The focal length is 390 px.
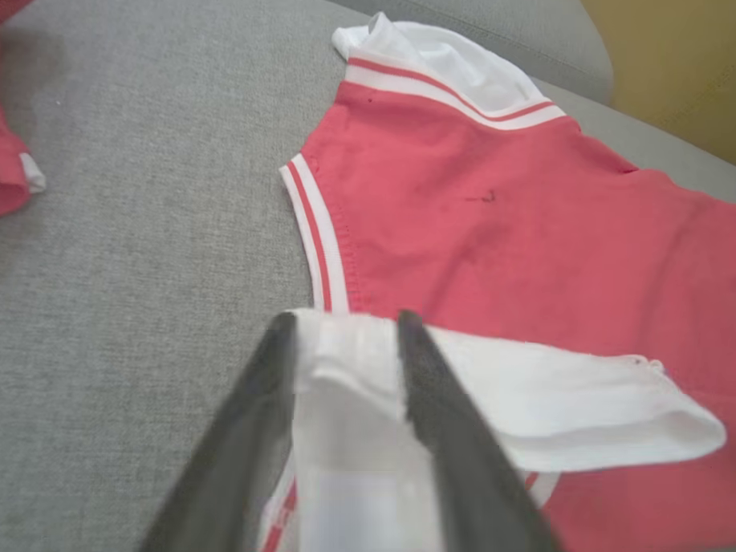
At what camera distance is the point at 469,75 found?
245 mm

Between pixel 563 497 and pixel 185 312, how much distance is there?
0.503ft

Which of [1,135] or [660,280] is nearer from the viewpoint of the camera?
[1,135]

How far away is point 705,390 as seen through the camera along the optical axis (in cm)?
20.8

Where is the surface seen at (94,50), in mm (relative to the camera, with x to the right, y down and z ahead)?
(-127, -105, 173)

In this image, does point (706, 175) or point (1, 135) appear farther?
point (706, 175)

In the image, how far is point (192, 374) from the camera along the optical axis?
124 millimetres

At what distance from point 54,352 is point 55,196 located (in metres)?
0.059

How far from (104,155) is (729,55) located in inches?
27.48

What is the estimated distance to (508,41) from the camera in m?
0.480

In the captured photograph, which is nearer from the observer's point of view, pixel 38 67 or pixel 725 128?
pixel 38 67

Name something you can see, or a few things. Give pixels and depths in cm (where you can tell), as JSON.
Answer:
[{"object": "white cloth", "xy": [345, 432]}, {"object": "yellow cushion", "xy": [714, 55], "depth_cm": 51.1}]

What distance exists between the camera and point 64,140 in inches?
5.74

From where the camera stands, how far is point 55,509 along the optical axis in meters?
0.097

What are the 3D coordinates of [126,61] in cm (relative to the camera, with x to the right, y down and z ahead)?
(-11.3, -10.1, 17.7)

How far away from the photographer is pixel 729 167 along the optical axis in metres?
0.445

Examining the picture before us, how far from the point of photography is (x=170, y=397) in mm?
119

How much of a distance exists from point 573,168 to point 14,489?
0.302m
